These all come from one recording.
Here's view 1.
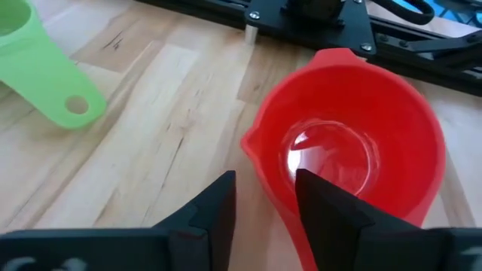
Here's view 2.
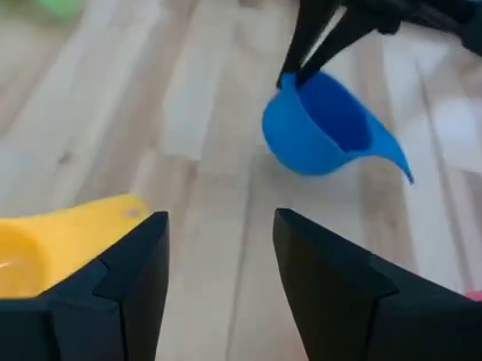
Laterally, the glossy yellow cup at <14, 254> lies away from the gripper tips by 5 in to the left.
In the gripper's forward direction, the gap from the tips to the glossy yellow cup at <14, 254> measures 4 in.
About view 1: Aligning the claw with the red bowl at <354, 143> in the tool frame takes 2 in to the right and 0 in up.
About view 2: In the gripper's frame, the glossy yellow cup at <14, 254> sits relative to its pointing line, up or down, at 3 in down.
